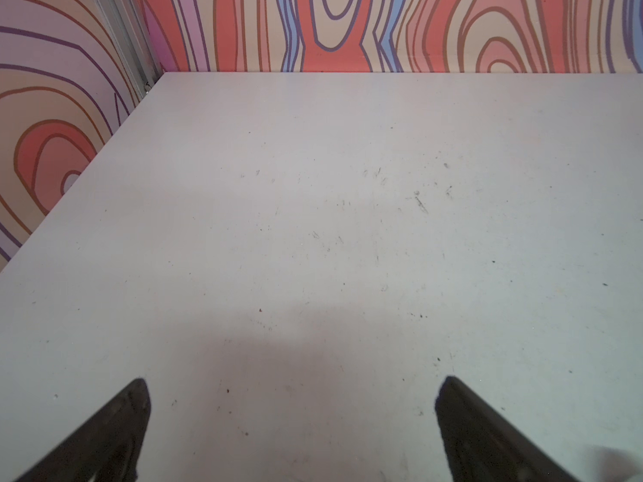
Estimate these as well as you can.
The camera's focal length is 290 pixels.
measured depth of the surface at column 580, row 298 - 19.4cm
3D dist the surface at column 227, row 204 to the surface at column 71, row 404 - 15.5cm
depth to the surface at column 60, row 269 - 19.7cm
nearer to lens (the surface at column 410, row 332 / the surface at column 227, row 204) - the surface at column 410, row 332
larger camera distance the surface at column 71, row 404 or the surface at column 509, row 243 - the surface at column 509, row 243
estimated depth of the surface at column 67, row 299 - 18.4cm
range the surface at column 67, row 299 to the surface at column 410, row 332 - 22.8cm
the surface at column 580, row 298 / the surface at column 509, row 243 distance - 4.7cm
